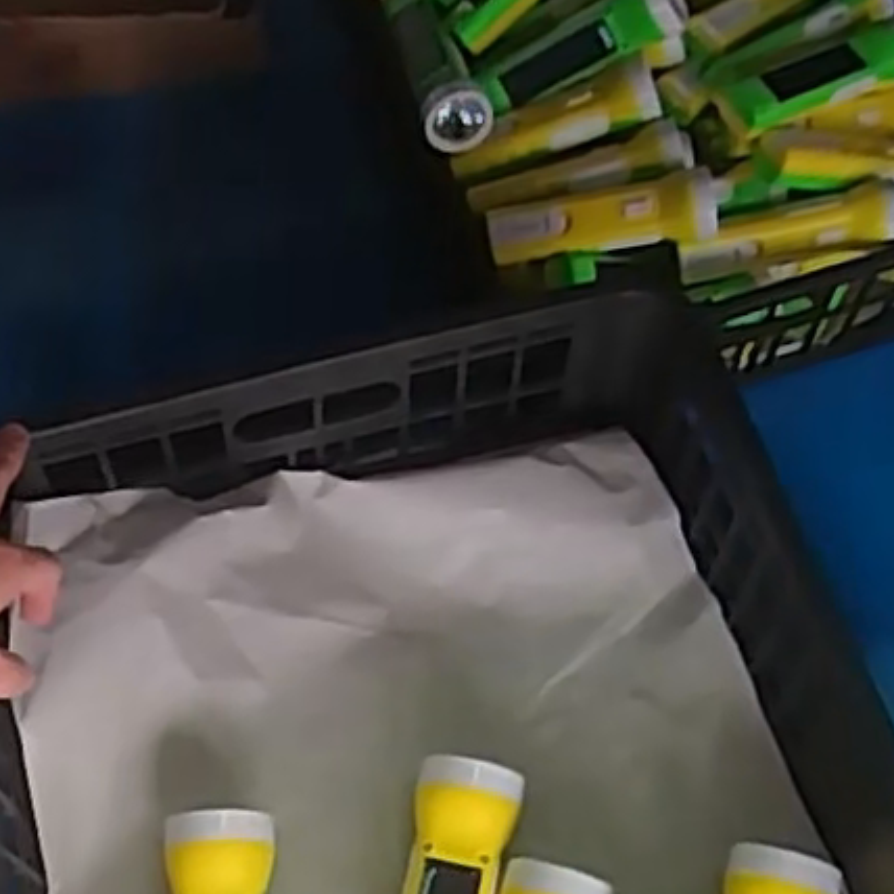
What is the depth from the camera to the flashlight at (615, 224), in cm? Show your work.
Edges: (490, 247), (716, 201)
True span across the view ≈ 17.3 cm
Span in pixels = √((716 − 490)² + (247 − 201)²) = 231 px
Focal length ≈ 1310 px
Distance from the camera = focal length × true span ÷ span in pixels = 1310 × 17.3 ÷ 231 = 98.1 cm
